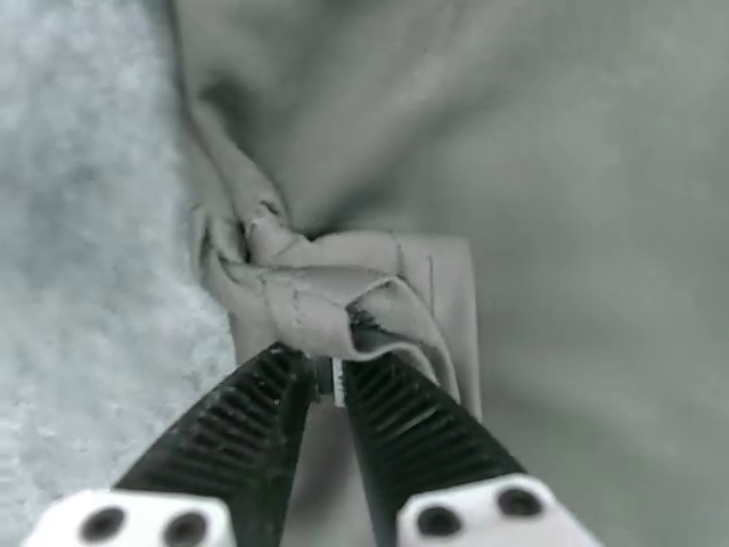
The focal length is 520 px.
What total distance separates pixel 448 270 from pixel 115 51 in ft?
0.30

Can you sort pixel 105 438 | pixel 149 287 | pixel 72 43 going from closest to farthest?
pixel 72 43 → pixel 149 287 → pixel 105 438

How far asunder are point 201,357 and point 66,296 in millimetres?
39

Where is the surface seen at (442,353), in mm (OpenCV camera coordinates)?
(22, 23, 134)

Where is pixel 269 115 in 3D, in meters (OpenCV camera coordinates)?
(-0.020, -0.034, 0.118)

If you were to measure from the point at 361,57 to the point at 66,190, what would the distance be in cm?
7.9

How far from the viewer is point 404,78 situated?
0.11 m

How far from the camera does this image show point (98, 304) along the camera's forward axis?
143 mm

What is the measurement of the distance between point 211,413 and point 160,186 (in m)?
0.06

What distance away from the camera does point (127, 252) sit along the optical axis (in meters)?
0.14

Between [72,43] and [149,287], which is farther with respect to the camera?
[149,287]

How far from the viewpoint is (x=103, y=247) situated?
135 millimetres

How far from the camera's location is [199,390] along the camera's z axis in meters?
0.16

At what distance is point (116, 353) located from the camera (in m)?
0.15

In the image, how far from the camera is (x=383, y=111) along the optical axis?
116 millimetres

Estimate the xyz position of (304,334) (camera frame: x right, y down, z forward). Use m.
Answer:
(-0.012, 0.016, 0.120)

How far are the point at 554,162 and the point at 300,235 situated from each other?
0.06 metres

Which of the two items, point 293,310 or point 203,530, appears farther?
point 293,310

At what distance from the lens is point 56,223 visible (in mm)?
132

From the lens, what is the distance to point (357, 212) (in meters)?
0.13

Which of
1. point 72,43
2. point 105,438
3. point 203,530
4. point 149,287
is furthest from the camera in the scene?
point 105,438

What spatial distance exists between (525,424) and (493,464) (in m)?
0.07
